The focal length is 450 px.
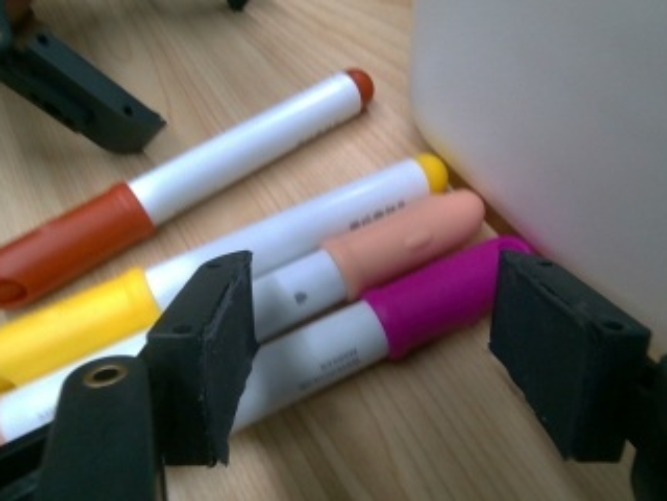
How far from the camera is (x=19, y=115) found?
168 mm

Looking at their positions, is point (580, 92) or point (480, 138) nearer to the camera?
point (580, 92)

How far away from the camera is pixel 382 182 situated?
12.9 centimetres

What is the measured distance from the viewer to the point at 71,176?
0.497 ft

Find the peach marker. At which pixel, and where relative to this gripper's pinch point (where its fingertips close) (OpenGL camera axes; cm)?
[353,268], offset (-0.4, 0.4, -0.1)

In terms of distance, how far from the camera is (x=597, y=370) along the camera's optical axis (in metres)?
0.063

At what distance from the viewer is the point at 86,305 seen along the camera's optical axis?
0.107 m

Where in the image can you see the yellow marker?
(205, 259)

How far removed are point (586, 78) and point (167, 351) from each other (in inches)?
3.33

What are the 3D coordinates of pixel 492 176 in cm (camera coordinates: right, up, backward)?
(4.2, 2.0, -11.9)

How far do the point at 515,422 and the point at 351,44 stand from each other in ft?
0.514

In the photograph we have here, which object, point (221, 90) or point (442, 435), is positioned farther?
point (221, 90)

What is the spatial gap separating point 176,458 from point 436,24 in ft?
0.356

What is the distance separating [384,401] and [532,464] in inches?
1.40

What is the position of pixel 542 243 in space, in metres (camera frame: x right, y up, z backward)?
(0.053, 0.002, -0.115)

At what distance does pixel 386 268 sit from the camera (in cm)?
11.5

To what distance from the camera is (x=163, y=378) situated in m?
0.062

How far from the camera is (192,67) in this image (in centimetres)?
18.4

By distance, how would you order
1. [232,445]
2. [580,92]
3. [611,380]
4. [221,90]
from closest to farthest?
[611,380], [580,92], [232,445], [221,90]
